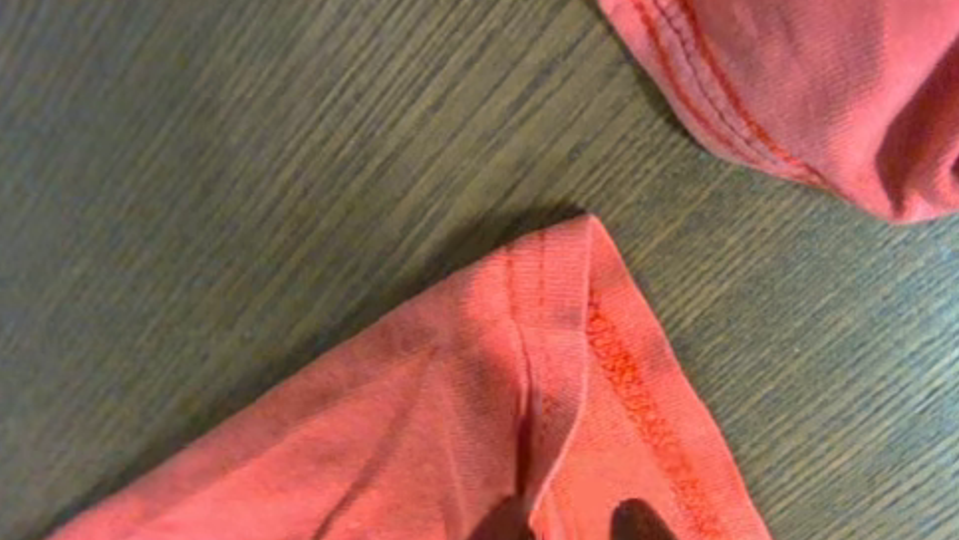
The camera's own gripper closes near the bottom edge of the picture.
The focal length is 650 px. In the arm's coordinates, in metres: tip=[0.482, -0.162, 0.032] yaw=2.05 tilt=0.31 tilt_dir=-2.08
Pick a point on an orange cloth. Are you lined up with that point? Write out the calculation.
Orange cloth: at (509, 392)
Where the gripper would land: (597, 441)
Gap right in the picture ≈ -0.016 m
Gap up in the picture ≈ 0.010 m
Picture right, in the arm's axes = (cos(yaw), sin(yaw)) = (cos(2.05), sin(2.05)) = (-0.461, 0.887)
Picture up, in the arm's axes = (-sin(yaw), cos(yaw)) = (-0.887, -0.461)
Move = gap right × picture right + gap up × picture up = -0.016 × (-0.461, 0.887) + 0.010 × (-0.887, -0.461) = (-0.001, -0.019) m
New position = tip + move = (0.482, -0.162) + (-0.001, -0.019) = (0.481, -0.181) m
Distance to move = √((-0.001)² + (-0.019)²) = 0.019 m
Lined up (within 0.02 m)? 0.019 < 0.02, so yes
